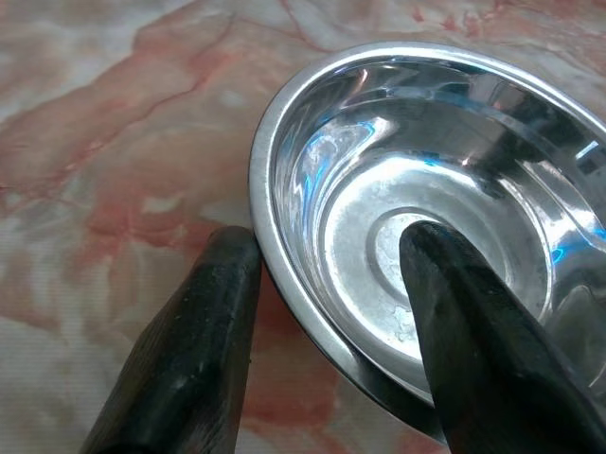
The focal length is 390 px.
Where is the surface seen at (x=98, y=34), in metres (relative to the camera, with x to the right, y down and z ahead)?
(-0.108, -0.100, 0.194)

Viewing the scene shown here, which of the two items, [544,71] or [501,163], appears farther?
[544,71]

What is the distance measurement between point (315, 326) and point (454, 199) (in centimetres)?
12.1

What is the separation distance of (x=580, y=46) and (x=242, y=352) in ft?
1.127

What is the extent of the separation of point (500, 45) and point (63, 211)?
28.3 cm

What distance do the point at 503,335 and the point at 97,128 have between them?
17.1 cm

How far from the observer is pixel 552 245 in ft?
0.527

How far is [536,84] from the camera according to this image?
0.156 metres

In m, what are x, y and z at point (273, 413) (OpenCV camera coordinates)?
(-0.011, 0.058, 0.118)

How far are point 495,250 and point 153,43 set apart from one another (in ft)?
0.651

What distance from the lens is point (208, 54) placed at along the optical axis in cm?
20.1

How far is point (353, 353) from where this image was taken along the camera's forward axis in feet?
0.262

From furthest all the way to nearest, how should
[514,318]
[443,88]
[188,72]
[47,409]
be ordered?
[188,72] → [443,88] → [47,409] → [514,318]

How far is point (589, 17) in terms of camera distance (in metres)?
0.312

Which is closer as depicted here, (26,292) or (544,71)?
(26,292)

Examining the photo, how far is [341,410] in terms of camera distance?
0.122 m

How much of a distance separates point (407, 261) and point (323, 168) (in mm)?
65

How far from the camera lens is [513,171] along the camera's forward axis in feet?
0.556

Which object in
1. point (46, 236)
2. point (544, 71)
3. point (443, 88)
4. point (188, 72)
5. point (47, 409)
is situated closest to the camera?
point (47, 409)

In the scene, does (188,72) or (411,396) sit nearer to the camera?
(411,396)

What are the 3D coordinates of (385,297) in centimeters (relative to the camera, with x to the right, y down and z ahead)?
(2.9, 2.6, 14.1)

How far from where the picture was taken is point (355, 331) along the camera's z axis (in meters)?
0.135

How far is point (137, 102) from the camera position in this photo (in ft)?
0.573
